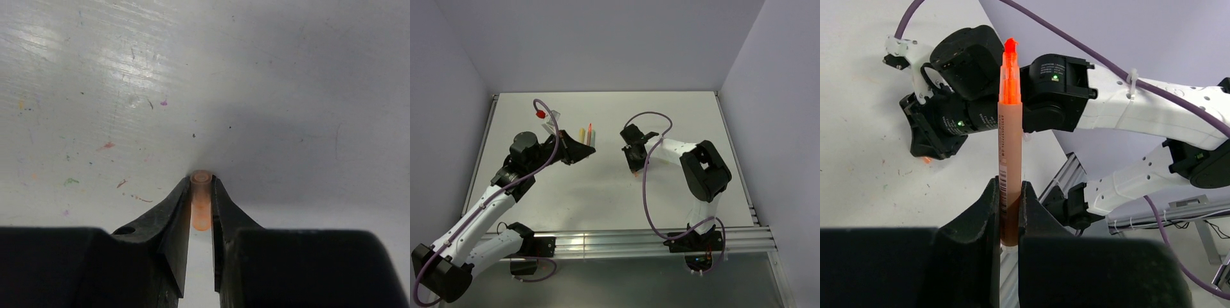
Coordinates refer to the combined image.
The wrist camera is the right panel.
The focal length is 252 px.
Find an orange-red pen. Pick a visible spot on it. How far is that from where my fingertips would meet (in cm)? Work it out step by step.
Where the fingertips would meet: at (1013, 185), depth ~ 14.9 cm
Orange-red pen: at (1010, 122), depth ~ 10.9 cm
Forward = object depth - fingertip depth = 10.9 - 14.9 = -4.0 cm
Right of the fingertips ~ 0.0 cm
Down from the fingertips ~ -3.2 cm
Straight-line distance = sqrt(forward**2 + right**2 + down**2) = sqrt((-4.0)**2 + 0.0**2 + (-3.2)**2) = 5.1 cm
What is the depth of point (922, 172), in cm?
42.2
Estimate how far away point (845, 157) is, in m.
0.342
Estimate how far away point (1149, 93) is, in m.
0.278
